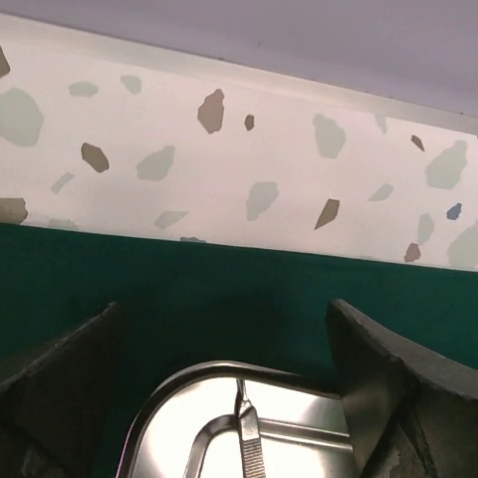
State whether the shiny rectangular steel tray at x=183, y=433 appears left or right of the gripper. Left!
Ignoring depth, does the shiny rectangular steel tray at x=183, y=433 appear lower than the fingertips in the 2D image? Yes
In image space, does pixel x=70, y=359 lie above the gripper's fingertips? No
